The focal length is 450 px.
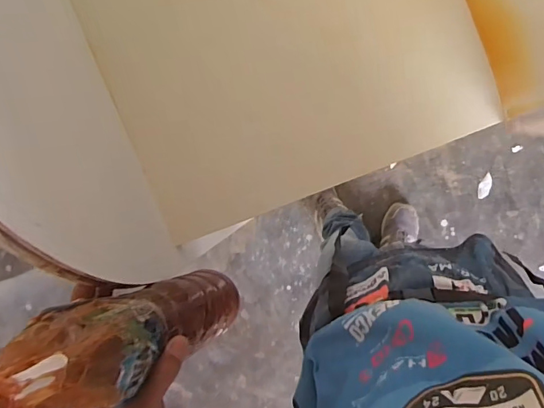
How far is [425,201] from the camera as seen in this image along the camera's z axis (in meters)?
1.316

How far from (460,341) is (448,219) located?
1.069 m

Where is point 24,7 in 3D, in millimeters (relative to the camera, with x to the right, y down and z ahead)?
(-215, -176, 443)

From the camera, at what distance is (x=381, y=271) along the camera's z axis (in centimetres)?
54.9

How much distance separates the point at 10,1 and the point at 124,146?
0.520ft

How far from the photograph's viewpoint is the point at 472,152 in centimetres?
126.9

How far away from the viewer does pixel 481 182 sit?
4.205 feet

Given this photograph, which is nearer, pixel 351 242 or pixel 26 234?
pixel 26 234

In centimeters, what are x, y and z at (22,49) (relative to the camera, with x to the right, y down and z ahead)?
(-20.7, -13.2, 42.2)

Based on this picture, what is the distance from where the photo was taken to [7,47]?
0.405 m

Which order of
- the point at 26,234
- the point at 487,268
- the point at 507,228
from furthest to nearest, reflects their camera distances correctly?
the point at 507,228 → the point at 487,268 → the point at 26,234

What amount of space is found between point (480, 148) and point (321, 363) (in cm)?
103.0

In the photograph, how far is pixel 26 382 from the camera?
29.4 centimetres

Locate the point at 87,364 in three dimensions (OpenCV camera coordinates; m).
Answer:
(-0.121, 0.109, 0.330)

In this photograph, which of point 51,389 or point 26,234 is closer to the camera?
point 51,389

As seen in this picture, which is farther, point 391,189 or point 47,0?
point 391,189

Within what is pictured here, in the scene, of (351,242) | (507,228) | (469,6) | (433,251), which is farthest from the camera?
(507,228)

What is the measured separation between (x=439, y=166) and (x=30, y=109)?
1.128 m

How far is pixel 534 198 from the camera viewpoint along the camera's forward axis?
1.252 m

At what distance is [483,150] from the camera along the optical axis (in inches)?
49.74

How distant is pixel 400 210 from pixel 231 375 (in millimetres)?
746

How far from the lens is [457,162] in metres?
1.282

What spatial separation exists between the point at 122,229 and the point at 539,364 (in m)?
0.401
